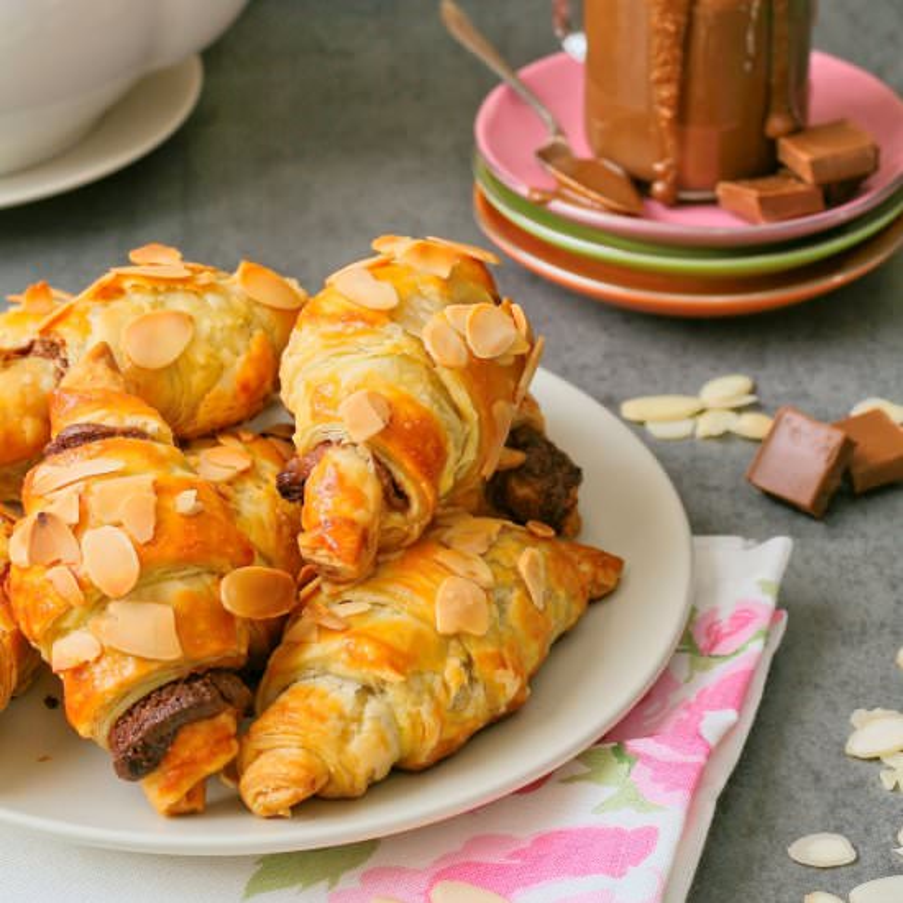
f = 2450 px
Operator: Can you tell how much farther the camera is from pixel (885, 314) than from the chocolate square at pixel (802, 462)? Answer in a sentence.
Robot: The range offset of pixel (885, 314) beyond the chocolate square at pixel (802, 462) is 11.5 centimetres.
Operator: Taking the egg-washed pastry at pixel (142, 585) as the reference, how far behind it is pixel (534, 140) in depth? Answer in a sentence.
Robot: Subtracting the depth of the egg-washed pastry at pixel (142, 585) from that of pixel (534, 140) gives 30.0 centimetres.
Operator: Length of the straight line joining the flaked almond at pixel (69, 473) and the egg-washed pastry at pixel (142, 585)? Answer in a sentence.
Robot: Going straight from the flaked almond at pixel (69, 473) to the egg-washed pastry at pixel (142, 585) covers 3.4 centimetres.
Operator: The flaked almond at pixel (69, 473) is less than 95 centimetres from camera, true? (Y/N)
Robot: Y
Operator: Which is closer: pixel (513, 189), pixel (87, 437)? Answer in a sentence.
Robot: Comparing pixel (513, 189) and pixel (87, 437), the smaller distance from the camera belongs to pixel (87, 437).
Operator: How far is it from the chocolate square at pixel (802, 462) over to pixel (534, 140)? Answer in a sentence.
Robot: Between the chocolate square at pixel (802, 462) and pixel (534, 140), the distance is 20.4 centimetres.
